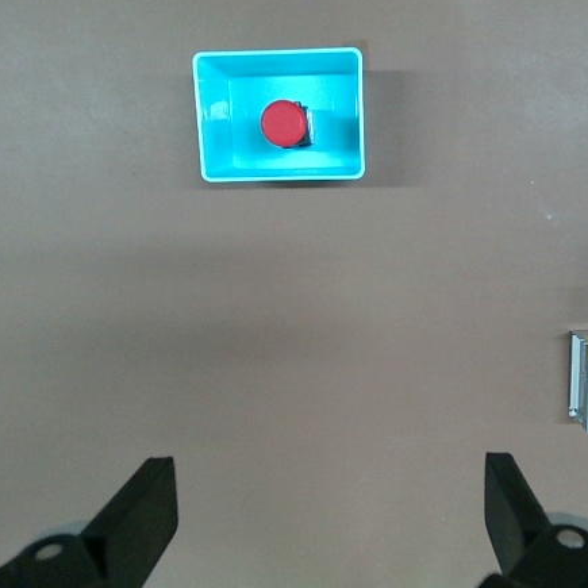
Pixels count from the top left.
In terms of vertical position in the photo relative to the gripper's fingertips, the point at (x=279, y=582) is further down.
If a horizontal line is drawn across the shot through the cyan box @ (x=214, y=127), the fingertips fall below it.
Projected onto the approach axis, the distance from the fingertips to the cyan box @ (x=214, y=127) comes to 324mm.
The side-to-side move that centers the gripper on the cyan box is 128mm to the left.
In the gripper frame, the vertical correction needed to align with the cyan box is 163mm up.
